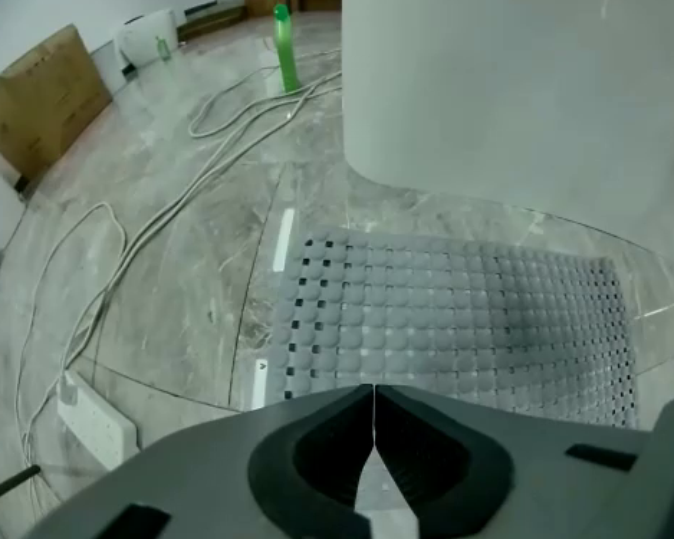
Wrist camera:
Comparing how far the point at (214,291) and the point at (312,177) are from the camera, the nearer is the point at (214,291).
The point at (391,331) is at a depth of 24.6 centimeters.
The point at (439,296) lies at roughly 25.8 centimeters from the camera.
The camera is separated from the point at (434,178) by 31.5 centimeters.
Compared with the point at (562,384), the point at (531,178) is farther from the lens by 7.0 centimeters.
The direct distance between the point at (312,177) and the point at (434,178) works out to 20.3 centimeters.
